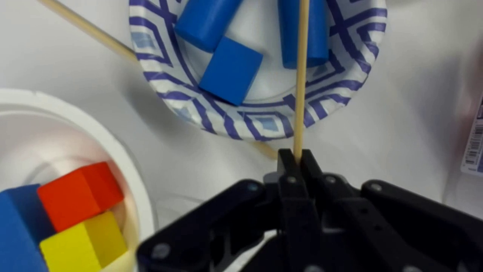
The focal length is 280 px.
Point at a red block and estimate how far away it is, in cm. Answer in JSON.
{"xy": [83, 193], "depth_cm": 16.0}
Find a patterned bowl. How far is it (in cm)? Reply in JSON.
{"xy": [257, 121], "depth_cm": 16.7}
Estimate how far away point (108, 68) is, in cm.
19.8
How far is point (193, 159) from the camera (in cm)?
19.8
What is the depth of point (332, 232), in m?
0.097
